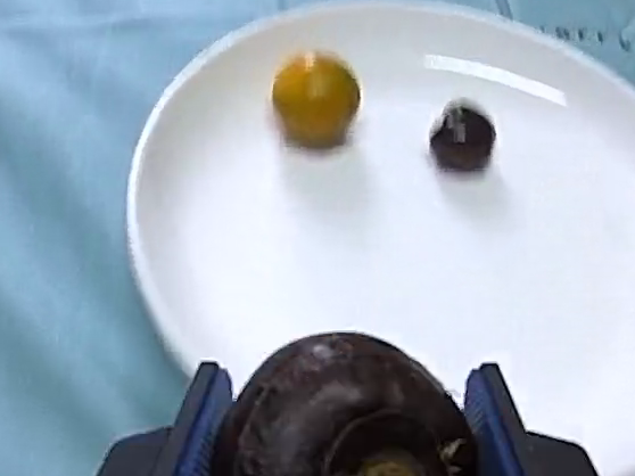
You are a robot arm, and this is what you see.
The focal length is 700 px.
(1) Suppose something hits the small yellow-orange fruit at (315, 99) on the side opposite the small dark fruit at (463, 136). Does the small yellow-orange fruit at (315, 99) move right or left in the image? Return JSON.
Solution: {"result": "right"}
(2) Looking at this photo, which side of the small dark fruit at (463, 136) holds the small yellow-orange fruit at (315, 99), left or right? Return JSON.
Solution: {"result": "left"}
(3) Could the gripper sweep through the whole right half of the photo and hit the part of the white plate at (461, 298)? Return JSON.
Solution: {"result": "yes"}
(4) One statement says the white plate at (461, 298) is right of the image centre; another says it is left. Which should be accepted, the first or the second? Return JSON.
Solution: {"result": "the first"}
